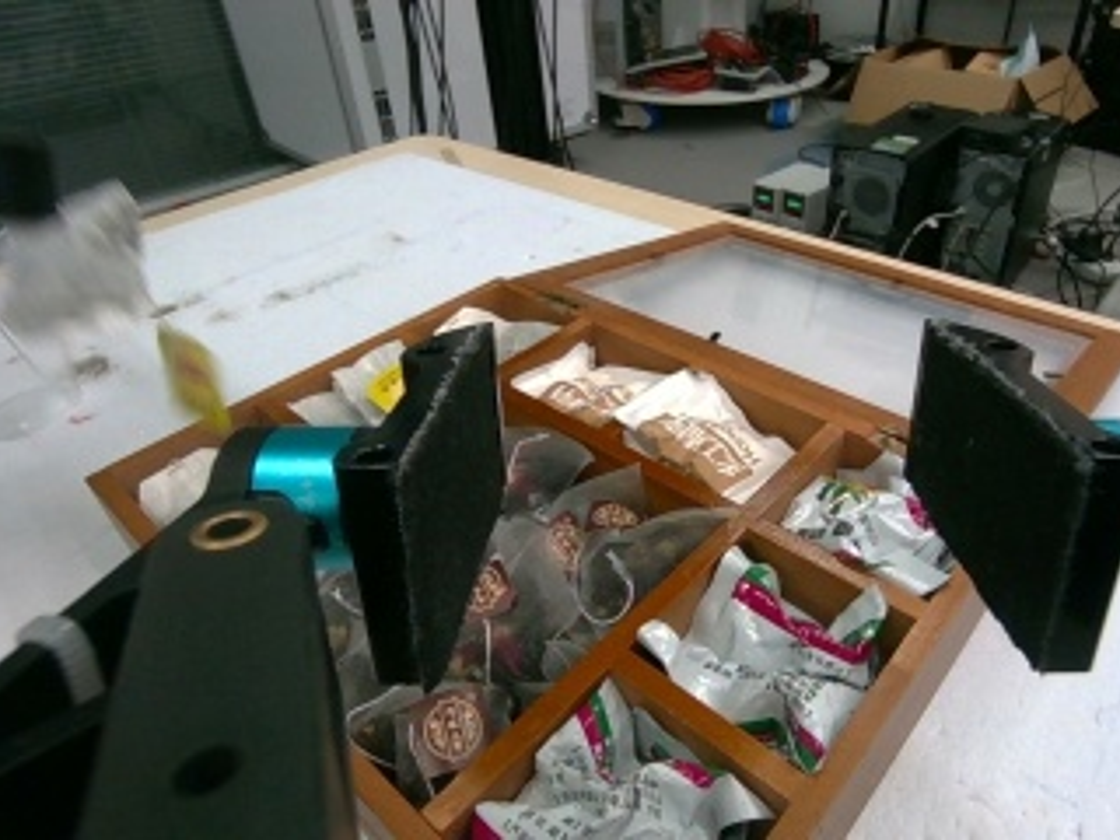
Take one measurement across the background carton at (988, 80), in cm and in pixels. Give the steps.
Actual size ≈ 65.7 cm
Opposite edges: (858, 82), (1082, 79)
Size in pixels = √((1082 − 858)² + (82 − 79)²) = 224 px
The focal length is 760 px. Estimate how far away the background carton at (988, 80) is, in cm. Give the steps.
Depth = focal length × actual size / size in pixels = 760 × 65.7 / 224 = 222.9 cm
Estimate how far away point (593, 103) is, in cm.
257.7
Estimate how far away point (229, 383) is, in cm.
40.6
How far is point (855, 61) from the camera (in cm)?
279.8
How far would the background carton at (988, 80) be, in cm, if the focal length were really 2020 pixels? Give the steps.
Depth = focal length × actual size / size in pixels = 2020 × 65.7 / 224 = 592.5 cm
